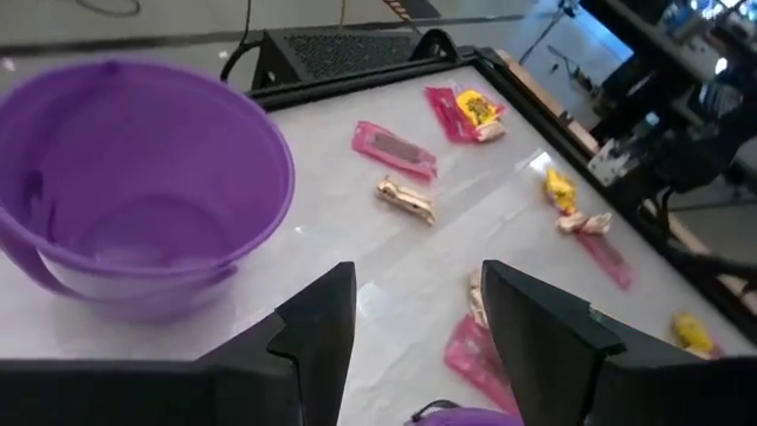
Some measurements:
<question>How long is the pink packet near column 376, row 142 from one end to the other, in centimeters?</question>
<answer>Roughly 11.1 cm.</answer>
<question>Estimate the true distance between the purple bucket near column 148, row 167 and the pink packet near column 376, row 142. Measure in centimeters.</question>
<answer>About 25.5 cm, straight-line.</answer>
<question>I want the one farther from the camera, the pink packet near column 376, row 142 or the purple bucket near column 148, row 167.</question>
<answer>the pink packet</answer>
